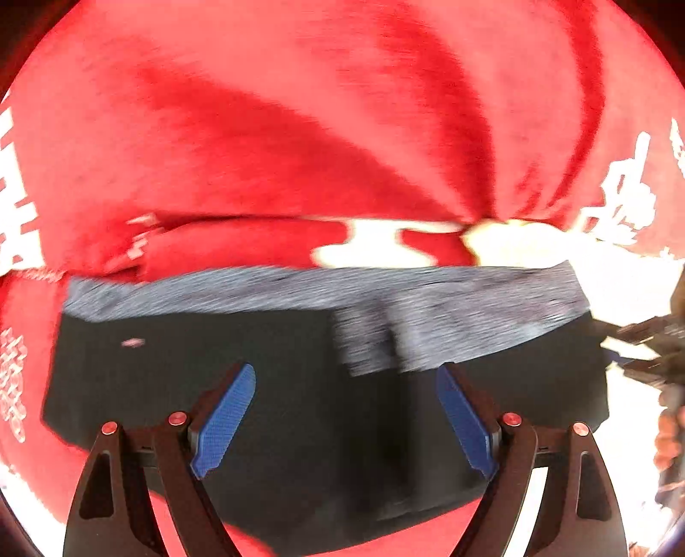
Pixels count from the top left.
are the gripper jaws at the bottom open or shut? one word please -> open
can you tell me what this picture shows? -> a black piece of clothing with a grey waistband lies on red fabric with white markings, with gripper fingers with blue pads reaching in from the bottom.
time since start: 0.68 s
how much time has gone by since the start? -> 0.68 s
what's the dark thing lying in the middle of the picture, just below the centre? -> black garment with a grey waistband
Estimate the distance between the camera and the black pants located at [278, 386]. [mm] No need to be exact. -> approx. 174 mm
